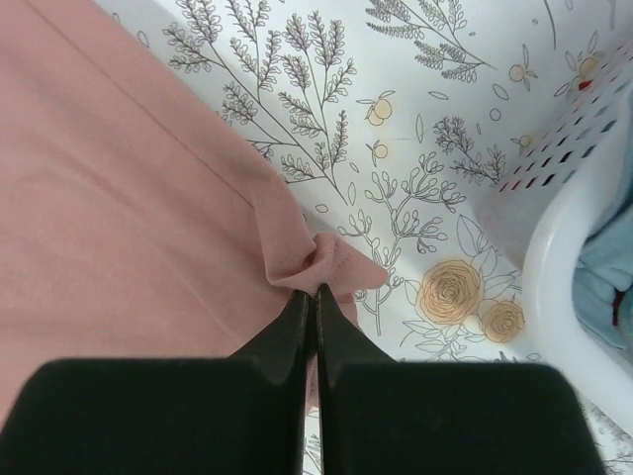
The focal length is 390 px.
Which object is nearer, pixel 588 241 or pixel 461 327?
pixel 588 241

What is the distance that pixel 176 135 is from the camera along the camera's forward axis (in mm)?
170

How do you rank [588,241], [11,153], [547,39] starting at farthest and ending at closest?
[547,39]
[11,153]
[588,241]

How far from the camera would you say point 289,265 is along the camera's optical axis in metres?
0.149

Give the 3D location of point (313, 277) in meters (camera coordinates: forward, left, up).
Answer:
(0.143, 0.001, -0.013)

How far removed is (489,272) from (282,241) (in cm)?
13.4

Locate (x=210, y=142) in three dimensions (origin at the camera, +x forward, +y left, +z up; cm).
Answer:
(16.9, 4.6, 4.3)

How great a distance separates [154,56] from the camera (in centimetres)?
16.2

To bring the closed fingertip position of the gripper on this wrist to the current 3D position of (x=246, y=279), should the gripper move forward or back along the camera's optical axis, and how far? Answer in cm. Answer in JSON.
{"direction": "forward", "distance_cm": 3.7}

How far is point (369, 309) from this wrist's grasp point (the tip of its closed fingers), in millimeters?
75

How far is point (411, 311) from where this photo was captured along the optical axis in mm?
220

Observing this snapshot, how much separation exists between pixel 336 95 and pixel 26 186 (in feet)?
0.482

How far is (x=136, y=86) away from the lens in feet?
0.537

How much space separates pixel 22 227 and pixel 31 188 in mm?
18

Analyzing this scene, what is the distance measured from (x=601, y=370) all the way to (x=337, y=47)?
0.165 metres

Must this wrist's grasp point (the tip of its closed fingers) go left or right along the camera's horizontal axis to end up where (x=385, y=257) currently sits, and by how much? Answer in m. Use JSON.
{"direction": "right", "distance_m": 0.038}

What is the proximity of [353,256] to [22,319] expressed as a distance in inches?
6.32

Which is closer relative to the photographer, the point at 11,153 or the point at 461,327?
the point at 11,153

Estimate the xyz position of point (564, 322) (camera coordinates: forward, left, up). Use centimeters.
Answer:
(10.9, -7.0, -2.3)

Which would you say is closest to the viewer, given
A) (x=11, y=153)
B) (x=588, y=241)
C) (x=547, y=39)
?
(x=588, y=241)

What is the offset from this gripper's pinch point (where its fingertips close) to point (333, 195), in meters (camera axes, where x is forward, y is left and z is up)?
(0.049, -0.010, 0.043)

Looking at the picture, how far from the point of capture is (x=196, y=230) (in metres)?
0.181

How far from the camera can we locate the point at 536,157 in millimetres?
174

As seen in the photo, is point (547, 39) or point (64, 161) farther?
point (547, 39)

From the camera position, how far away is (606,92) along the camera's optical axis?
0.153 metres

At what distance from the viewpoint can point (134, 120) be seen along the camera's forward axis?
168 millimetres

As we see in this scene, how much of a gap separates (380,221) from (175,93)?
11.5cm
